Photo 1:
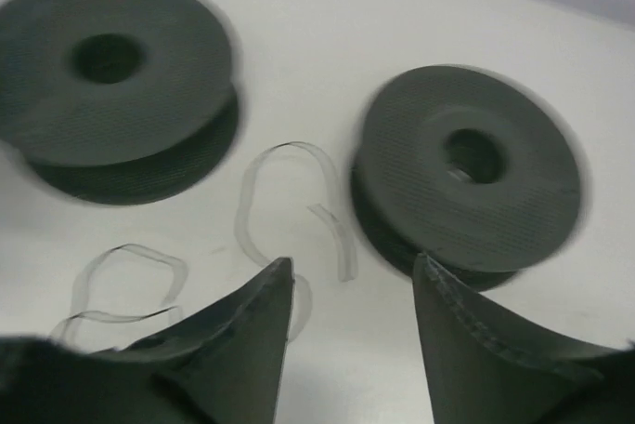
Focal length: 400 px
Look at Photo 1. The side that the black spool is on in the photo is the right.
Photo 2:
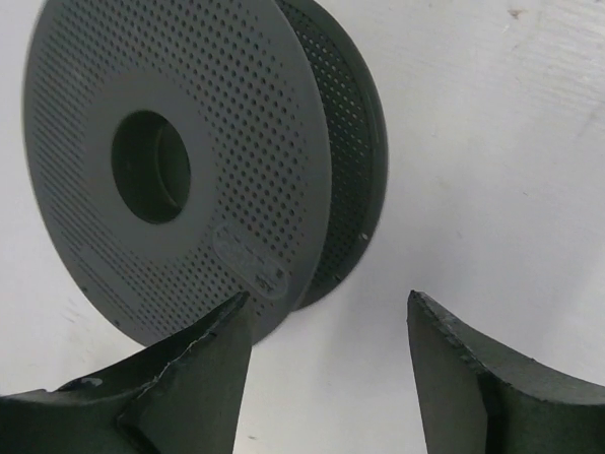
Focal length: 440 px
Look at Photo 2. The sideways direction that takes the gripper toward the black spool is left.
